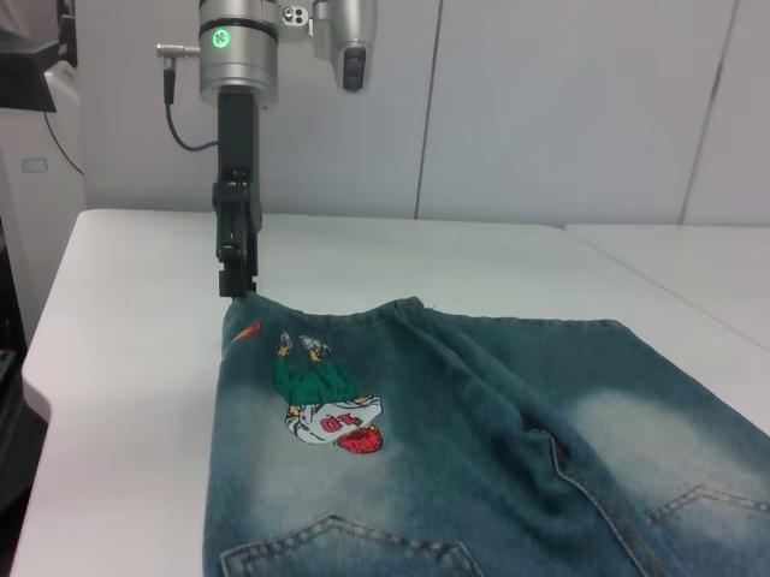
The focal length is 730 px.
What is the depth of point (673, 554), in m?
0.363
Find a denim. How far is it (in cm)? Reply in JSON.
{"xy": [407, 439], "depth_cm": 44.3}
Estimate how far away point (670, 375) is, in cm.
56.5
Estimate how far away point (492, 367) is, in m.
0.503
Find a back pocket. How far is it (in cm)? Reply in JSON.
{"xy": [338, 546], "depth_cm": 34.9}
